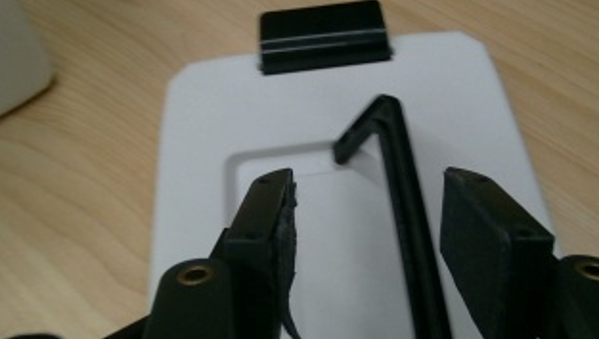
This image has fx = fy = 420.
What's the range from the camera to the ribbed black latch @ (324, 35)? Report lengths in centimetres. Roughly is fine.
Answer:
21 centimetres.
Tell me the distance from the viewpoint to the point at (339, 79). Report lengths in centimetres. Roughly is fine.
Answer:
Approximately 22 centimetres.
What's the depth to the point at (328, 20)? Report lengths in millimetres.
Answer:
It's 219 millimetres away.
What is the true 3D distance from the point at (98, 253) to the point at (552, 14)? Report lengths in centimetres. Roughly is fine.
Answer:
It's about 30 centimetres.
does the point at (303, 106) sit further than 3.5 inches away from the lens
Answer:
yes
